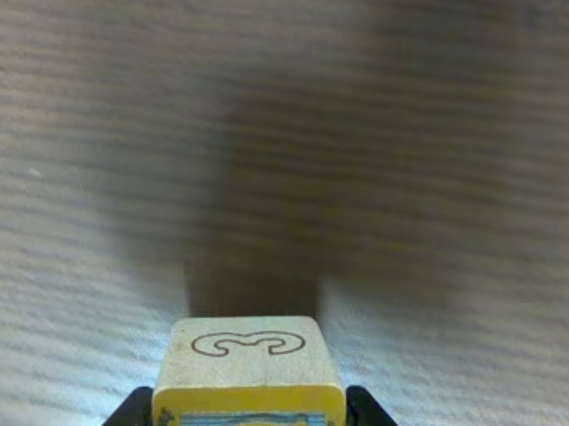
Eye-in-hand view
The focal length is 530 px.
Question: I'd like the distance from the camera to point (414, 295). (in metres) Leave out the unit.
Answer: 0.125

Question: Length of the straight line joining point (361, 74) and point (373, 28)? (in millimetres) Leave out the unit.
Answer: 10

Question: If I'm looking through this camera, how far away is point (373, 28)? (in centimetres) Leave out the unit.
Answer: 11.9

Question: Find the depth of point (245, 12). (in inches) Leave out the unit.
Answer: 4.7

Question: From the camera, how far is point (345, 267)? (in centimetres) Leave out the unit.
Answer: 12.4

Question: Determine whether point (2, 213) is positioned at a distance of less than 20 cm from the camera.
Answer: yes

